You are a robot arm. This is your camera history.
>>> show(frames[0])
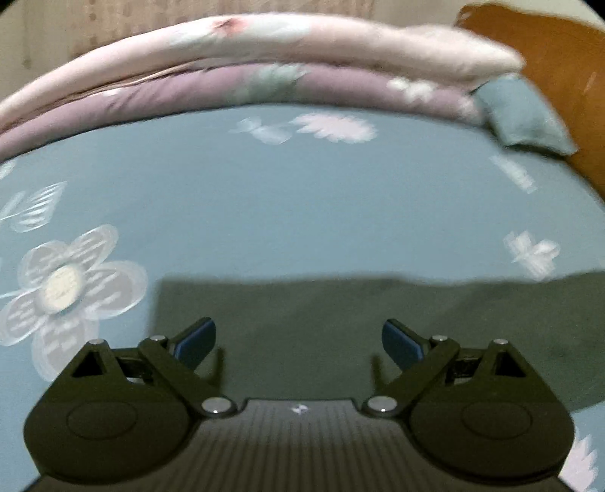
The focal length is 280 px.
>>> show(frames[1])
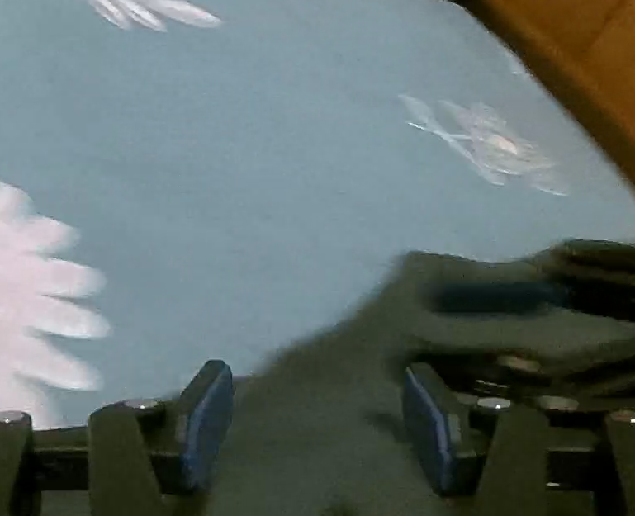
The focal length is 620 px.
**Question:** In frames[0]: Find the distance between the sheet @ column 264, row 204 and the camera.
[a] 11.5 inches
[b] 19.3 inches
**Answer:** [a]

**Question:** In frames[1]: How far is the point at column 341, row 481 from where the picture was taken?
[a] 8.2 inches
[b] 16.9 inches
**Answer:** [a]

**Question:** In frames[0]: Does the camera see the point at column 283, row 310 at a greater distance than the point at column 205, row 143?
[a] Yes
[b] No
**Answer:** [b]

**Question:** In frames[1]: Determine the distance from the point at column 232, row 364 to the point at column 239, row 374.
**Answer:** 0.2 inches

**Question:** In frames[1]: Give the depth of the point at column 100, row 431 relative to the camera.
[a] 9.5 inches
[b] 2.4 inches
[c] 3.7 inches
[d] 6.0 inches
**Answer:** [c]

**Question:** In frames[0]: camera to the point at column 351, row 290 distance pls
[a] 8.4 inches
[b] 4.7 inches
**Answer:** [a]

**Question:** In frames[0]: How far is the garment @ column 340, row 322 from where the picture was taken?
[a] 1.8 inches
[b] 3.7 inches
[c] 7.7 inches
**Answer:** [c]

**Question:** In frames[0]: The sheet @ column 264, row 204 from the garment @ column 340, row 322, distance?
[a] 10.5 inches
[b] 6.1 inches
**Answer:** [b]

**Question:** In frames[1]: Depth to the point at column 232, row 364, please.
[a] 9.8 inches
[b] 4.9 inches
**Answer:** [a]

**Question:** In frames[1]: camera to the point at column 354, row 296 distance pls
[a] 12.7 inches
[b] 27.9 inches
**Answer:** [a]

